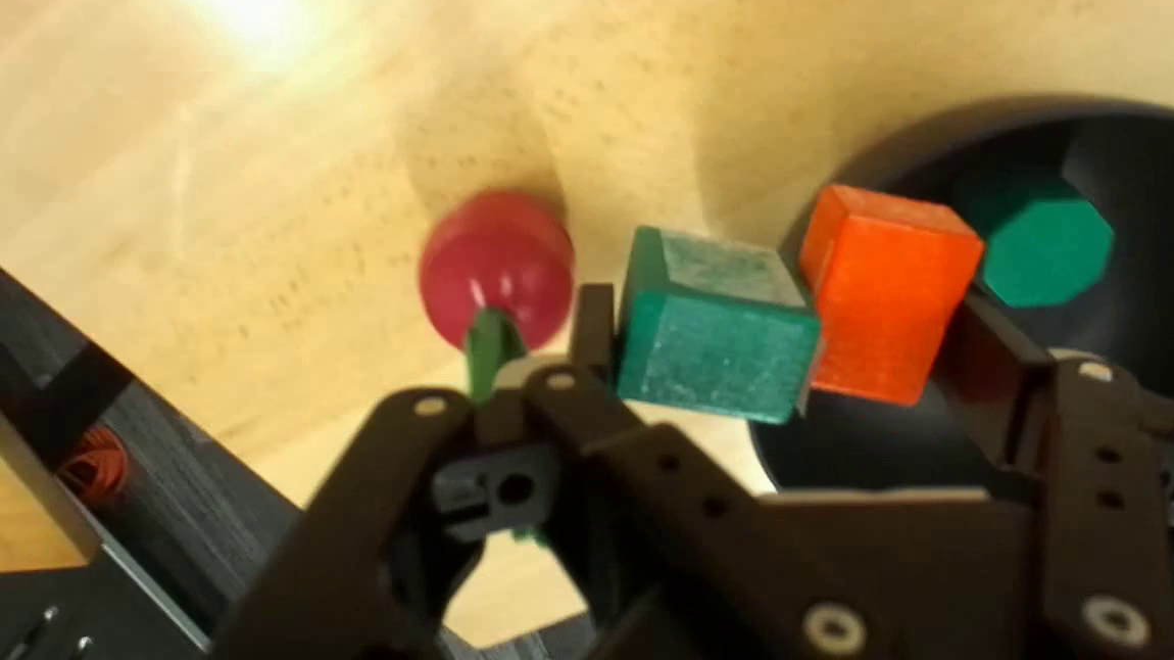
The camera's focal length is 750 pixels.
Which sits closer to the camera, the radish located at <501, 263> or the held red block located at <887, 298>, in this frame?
the held red block

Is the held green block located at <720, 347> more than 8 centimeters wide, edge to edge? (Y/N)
N

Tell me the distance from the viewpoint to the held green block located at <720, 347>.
about 14 centimeters

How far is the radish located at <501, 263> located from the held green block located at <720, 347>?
about 10 centimeters

